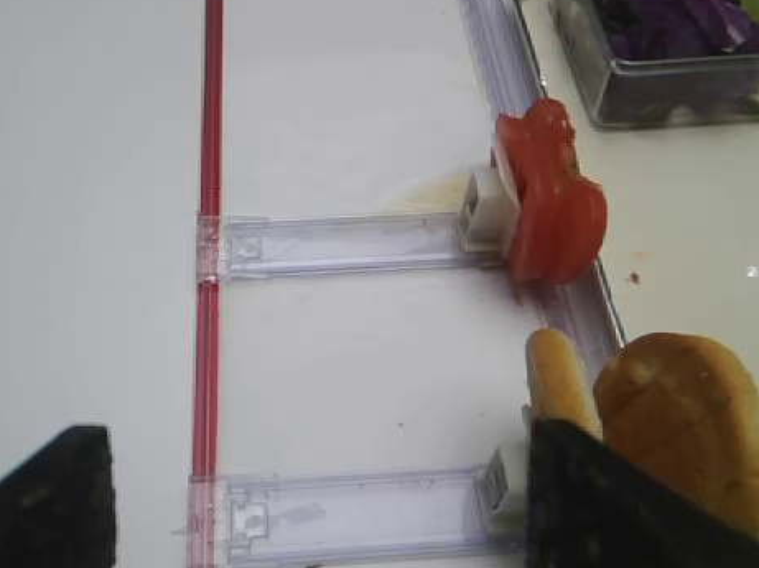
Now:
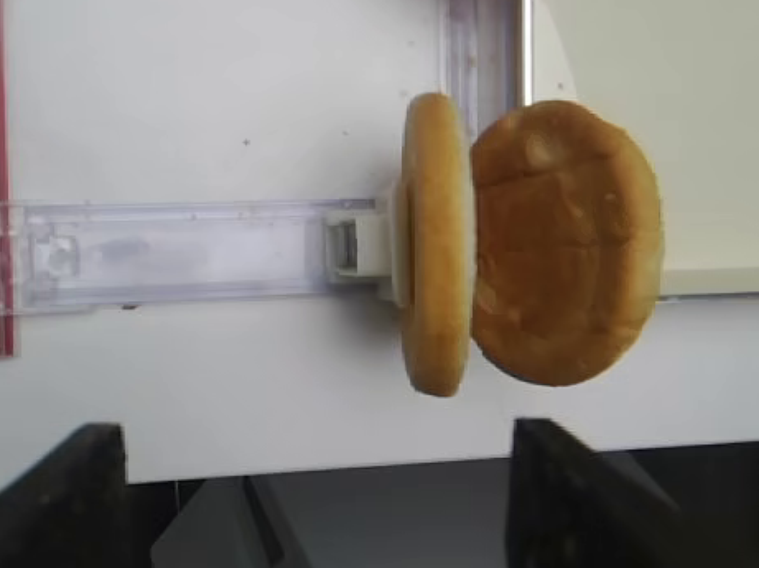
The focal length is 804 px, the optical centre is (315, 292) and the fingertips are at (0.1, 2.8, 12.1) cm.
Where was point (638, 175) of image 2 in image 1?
[721, 354]
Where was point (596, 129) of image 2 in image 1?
[678, 336]
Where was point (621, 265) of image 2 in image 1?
[732, 423]
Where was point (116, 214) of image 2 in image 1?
[299, 484]
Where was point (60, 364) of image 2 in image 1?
out of view
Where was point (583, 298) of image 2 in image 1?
[711, 465]
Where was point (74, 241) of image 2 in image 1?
[266, 507]
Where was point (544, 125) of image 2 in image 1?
[639, 349]
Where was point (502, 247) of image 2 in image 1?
[636, 456]
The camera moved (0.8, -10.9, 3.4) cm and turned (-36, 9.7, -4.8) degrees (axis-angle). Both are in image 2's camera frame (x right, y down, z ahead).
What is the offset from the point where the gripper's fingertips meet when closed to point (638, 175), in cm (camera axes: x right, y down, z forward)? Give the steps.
Same point in image 1: (721, 354)
Lens distortion: small
Corrected for the turn = (721, 354) rotated by (36, -9.7, 4.8) degrees = (620, -152)
Parallax in y = -152 - 175 = -327 px
Pixels from centre = -152 - 292 = -444 px
Depth = (focal length × move down - pixels from centre × move ahead) / parallax = (804 × (-10.9) - (-444) × 3.4) / (-327) = (-8763.6 - (-1509.6)) / (-327) = -7254 / (-327) = 22.2 cm
Right of the camera = (x - centre x) × depth / focal length = (638 - 315) × 22.2 / 804 = 8.9 cm
Down from the camera = (y - centre y) × depth / focal length = (175 - 292) × 22.2 / 804 = -3.2 cm
From the fingertips = (right, down, depth) - fingertips = (8.9, -3.2, 22.2) - (0.1, 2.8, 12.1) = (8.8, -6.0, 10.1) cm
Is that point where the fingertips would close? no
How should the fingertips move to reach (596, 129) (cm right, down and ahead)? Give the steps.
Same point in image 1: (678, 336)
Lens distortion: small
Corrected for the turn = (678, 336) rotated by (36, -9.7, 4.8) degrees = (584, -181)
Parallax in y = -181 - 129 = -310 px
Pixels from centre = -181 - 292 = -473 px
Depth = (focal length × move down - pixels from centre × move ahead) / parallax = (804 × (-10.9) - (-473) × 3.4) / (-310) = (-8763.6 - (-1608.2)) / (-310) = -7155.4 / (-310) = 23.1 cm
Right of the camera = (x - centre x) × depth / focal length = (596 - 315) × 23.1 / 804 = 8.1 cm
Down from the camera = (y - centre y) × depth / focal length = (129 - 292) × 23.1 / 804 = -4.7 cm
From the fingertips = (right, down, depth) - fingertips = (8.1, -4.7, 23.1) - (0.1, 2.8, 12.1) = (8.0, -7.5, 11.0) cm
Is that point where the fingertips would close? no
